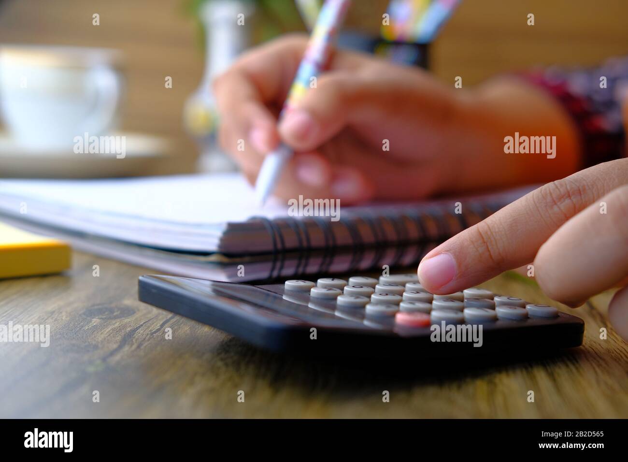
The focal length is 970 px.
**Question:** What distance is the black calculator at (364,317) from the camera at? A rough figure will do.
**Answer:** ~32 cm

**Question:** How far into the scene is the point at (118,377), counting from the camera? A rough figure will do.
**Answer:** ~31 cm

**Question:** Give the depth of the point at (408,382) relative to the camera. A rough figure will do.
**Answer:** ~31 cm

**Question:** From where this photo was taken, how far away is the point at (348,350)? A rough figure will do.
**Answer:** ~30 cm

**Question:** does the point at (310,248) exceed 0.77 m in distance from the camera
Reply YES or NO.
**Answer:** NO

